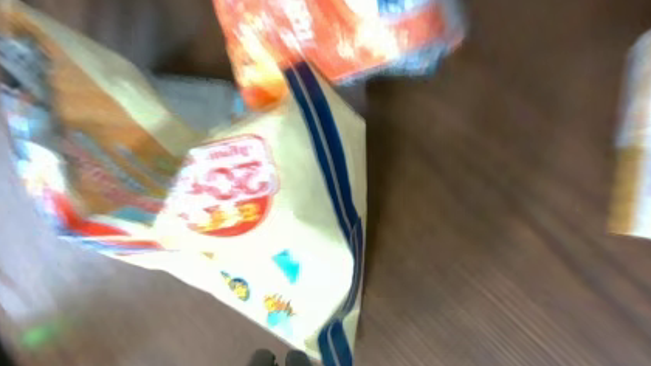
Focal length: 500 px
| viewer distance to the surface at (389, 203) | 196mm |
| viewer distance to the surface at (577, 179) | 166mm |
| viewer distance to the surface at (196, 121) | 237mm |
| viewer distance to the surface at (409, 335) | 197mm |
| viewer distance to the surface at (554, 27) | 165mm |
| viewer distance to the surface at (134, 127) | 192mm |
